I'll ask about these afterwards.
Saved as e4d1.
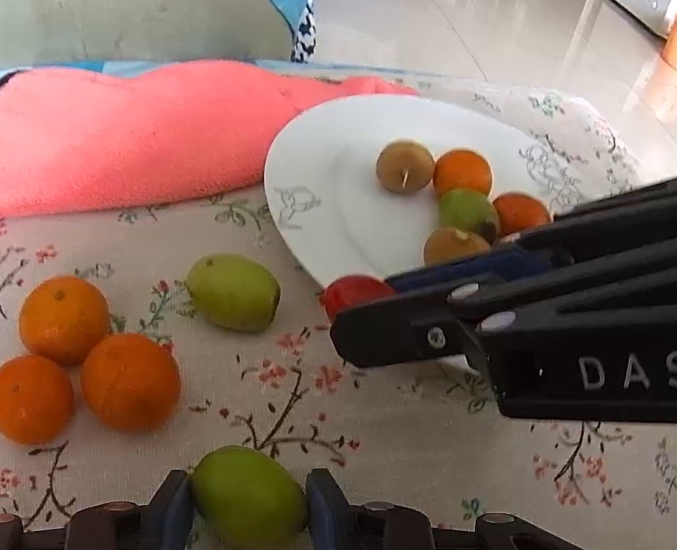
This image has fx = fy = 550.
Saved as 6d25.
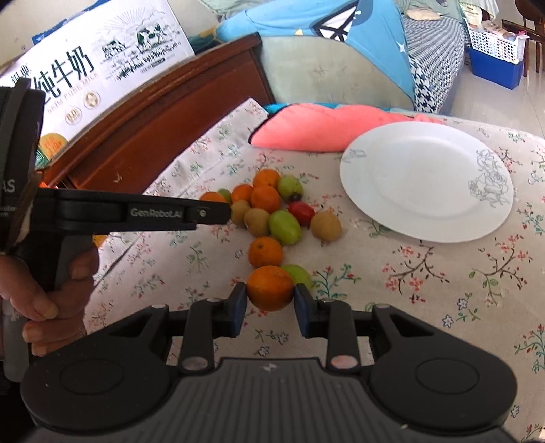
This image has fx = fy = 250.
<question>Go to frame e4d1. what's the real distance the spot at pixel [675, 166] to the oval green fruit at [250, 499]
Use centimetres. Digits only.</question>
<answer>146.8</answer>
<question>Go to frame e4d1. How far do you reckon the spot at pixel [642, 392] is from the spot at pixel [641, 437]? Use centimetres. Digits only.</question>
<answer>16.8</answer>
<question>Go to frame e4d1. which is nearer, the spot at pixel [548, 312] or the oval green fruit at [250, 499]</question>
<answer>spot at pixel [548, 312]</answer>
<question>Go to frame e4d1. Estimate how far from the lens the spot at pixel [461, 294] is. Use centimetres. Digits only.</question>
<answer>12.9</answer>
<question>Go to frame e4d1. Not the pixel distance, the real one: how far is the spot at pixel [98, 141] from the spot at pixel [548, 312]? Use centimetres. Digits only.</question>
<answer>22.3</answer>
